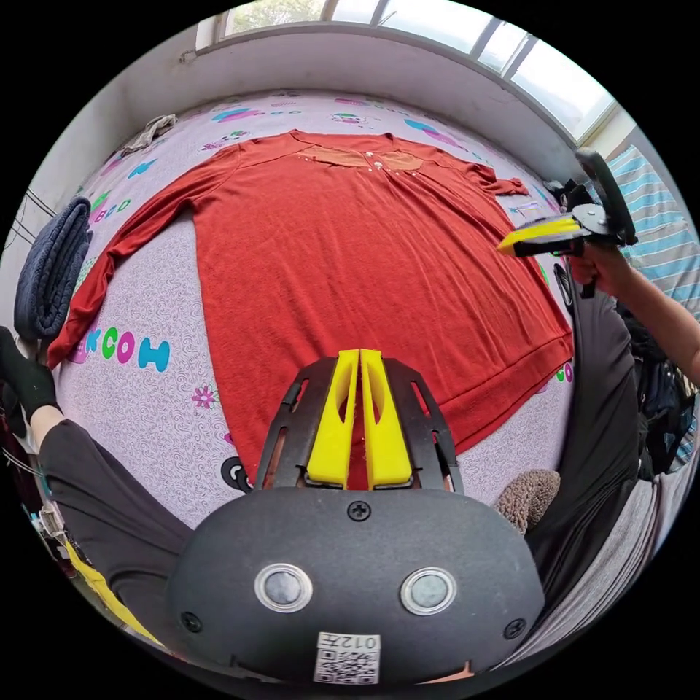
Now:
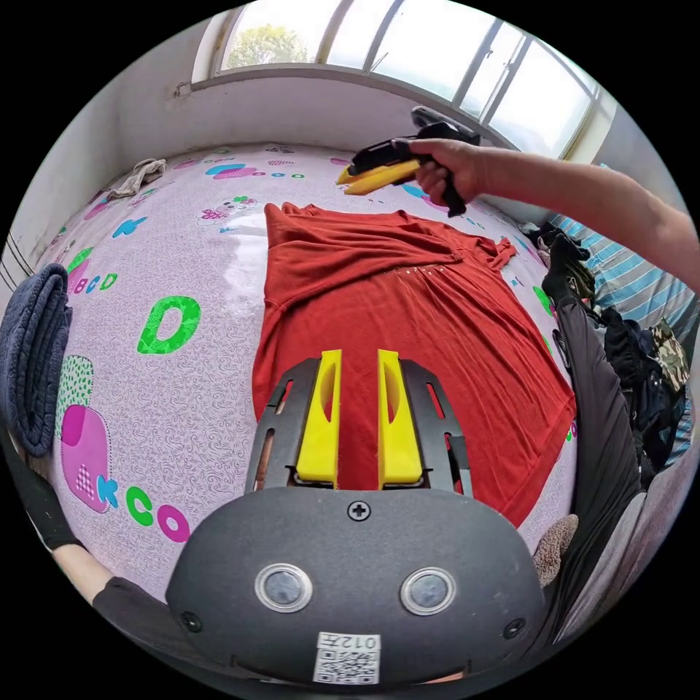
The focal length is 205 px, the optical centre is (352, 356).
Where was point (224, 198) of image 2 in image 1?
[223, 135]
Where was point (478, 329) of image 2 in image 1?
[439, 218]
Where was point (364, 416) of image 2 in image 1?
[284, 258]
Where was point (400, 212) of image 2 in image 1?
[388, 135]
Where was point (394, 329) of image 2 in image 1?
[337, 204]
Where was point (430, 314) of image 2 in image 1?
[382, 198]
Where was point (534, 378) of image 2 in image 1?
[512, 286]
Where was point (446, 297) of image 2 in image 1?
[406, 190]
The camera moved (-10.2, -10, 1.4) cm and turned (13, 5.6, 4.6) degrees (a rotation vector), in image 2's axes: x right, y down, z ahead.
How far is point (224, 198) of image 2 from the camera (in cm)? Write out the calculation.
Match in image 1: (223, 135)
Lens distortion: too large to triangulate
Depth by eye ≈ 29.9 cm
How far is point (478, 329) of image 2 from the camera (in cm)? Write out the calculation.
Match in image 1: (439, 218)
Lens distortion: too large to triangulate
Depth by eye ≈ 26.4 cm
